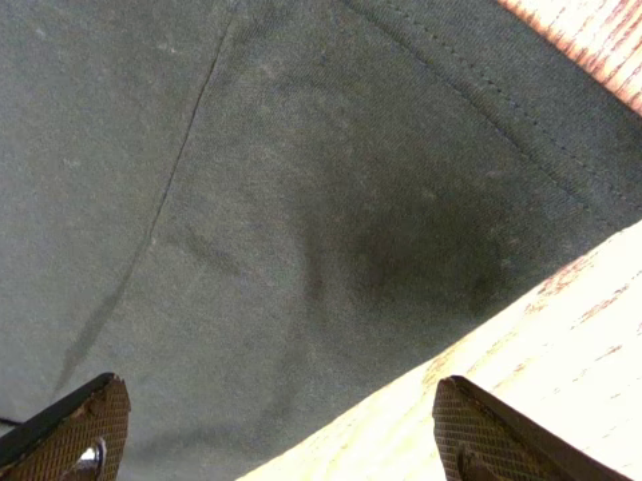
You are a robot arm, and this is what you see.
Prompt: How far off is the spot at pixel x=482, y=187 from whoever took this picture? A rough figure will do. Don't use digits.
Response: Twelve centimetres

Prompt: Say the depth of the spot at pixel x=491, y=381. A rough figure will do. Don't use digits.
Response: Fifteen centimetres

Prompt: is the camera less than 20 centimetres away from the spot at pixel x=277, y=55
True or false?
Response: True

Prompt: How far would I have to move to get from the spot at pixel x=119, y=271 to the spot at pixel x=468, y=100 in a straight line? A rough figure will do. Don't use digits.
Response: Sixteen centimetres

Prompt: Is the distance from the camera to the spot at pixel x=248, y=378 smaller than the distance from the camera to the spot at pixel x=468, y=100? True or false?
Response: False

Prompt: Distance of the spot at pixel x=482, y=290 from the lens? A rough figure will do. Don't use digits.
Response: Thirteen centimetres

Prompt: what depth is the spot at pixel x=119, y=271 at
A rough figure will do. Don't use digits.
Response: Twenty centimetres

